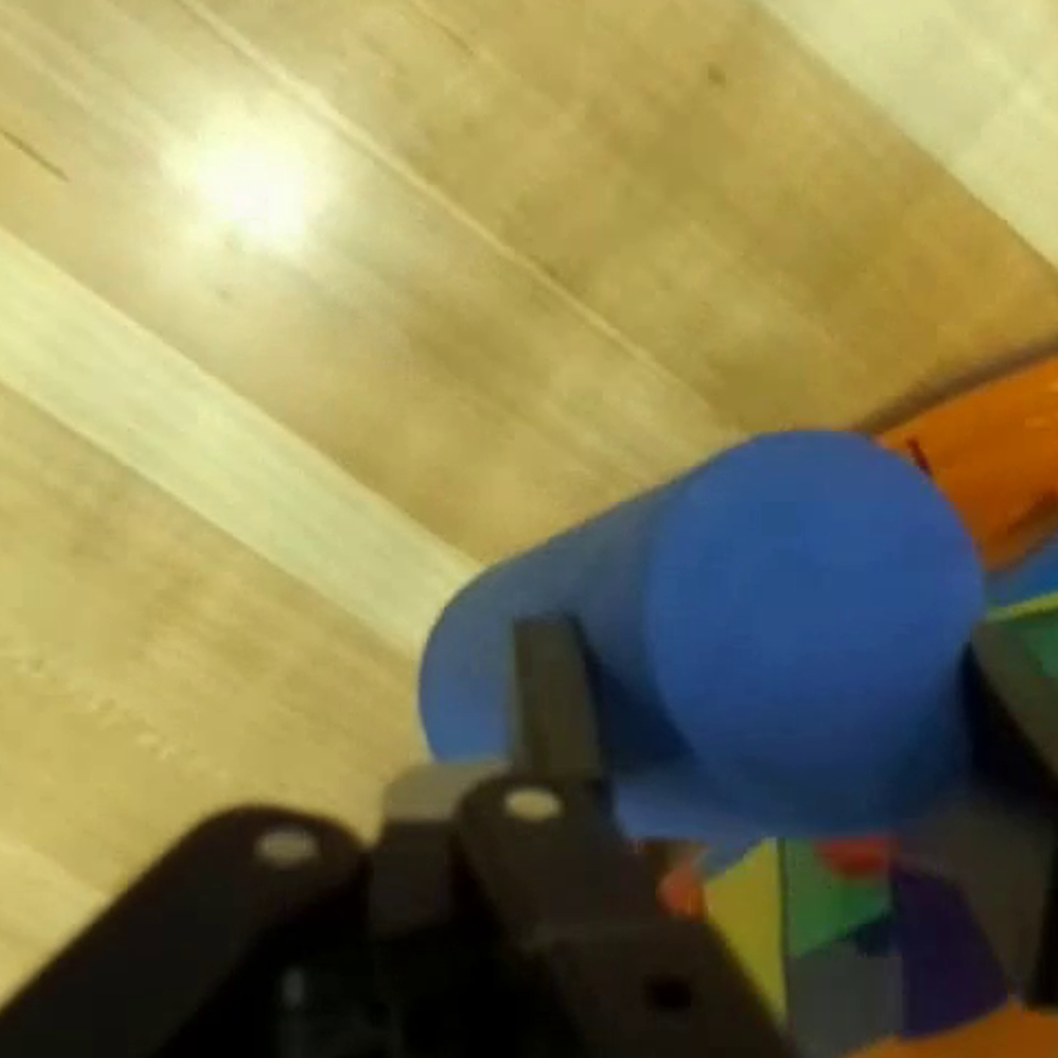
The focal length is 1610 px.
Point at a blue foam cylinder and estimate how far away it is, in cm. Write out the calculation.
Location: (768, 590)
Endpoints: (692, 471), (713, 840)
Size in pixels = sqrt((713 - 692)**2 + (840 - 471)**2) = 370 px
Physical size ~ 3.6 cm
Distance = focal length * physical size / size in pixels = 1610 * 3.6 / 370 = 15.7 cm
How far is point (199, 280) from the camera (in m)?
0.265
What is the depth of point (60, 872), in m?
0.359
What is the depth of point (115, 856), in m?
0.354
